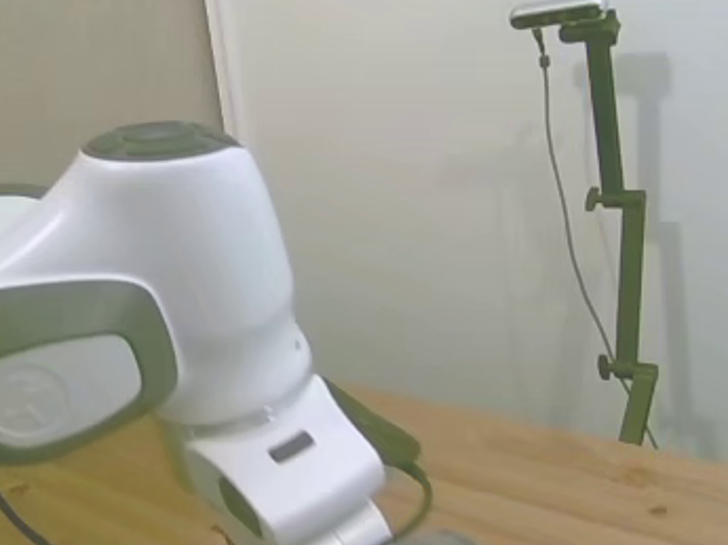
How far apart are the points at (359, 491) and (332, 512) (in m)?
0.018
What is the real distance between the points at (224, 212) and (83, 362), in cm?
8.8
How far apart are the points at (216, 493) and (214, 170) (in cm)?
21.9
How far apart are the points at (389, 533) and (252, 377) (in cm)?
9.9
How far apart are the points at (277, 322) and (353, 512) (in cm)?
9.6
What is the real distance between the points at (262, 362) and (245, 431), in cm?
3.4
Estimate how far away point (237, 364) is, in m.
0.392
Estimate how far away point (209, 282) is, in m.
0.370
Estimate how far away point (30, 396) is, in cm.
34.5
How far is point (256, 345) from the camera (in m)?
0.394
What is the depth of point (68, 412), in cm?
35.2
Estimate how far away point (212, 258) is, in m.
0.367
